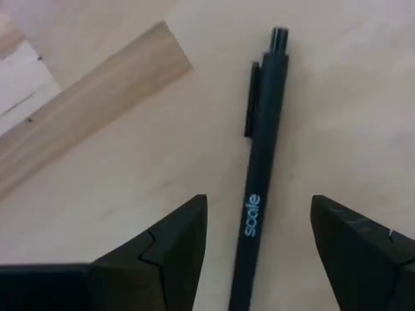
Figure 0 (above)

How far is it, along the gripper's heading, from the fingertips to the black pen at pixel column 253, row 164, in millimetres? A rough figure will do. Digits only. 10
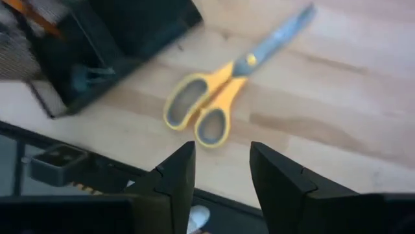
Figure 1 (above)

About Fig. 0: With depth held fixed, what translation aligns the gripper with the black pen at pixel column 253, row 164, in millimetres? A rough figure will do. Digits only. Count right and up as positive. (-3, +14)
